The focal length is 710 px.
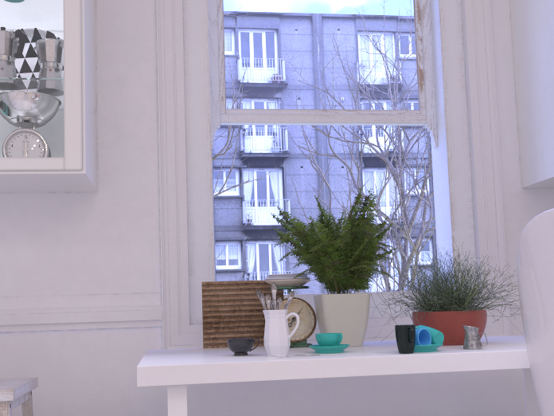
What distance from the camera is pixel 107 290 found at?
2.76 m

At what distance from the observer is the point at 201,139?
294 centimetres

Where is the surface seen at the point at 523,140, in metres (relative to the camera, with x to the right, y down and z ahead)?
(1.06, -0.29, 3.07)

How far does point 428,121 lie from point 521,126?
1.30 feet

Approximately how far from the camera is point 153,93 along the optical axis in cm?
290

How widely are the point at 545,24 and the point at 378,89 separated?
73 centimetres

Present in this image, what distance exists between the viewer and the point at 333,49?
320 centimetres

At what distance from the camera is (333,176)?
6.44m

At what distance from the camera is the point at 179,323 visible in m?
2.78

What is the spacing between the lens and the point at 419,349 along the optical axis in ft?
6.39

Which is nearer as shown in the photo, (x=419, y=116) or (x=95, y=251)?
(x=95, y=251)

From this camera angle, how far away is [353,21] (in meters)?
3.23

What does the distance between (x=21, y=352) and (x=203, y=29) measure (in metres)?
1.50

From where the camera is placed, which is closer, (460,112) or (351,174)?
(460,112)

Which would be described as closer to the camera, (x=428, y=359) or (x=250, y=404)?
(x=428, y=359)

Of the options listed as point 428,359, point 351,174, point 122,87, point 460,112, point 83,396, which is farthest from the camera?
point 351,174

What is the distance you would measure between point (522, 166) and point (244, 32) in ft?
4.41

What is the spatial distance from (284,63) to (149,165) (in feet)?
2.56

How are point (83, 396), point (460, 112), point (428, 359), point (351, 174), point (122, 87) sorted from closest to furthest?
point (428, 359) < point (83, 396) < point (122, 87) < point (460, 112) < point (351, 174)

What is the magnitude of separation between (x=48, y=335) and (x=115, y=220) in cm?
52

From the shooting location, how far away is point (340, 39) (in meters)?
3.21

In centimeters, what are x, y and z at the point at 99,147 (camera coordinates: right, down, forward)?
(-71, -24, 283)

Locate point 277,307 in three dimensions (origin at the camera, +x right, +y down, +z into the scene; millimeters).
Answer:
(1, 285, 2017)
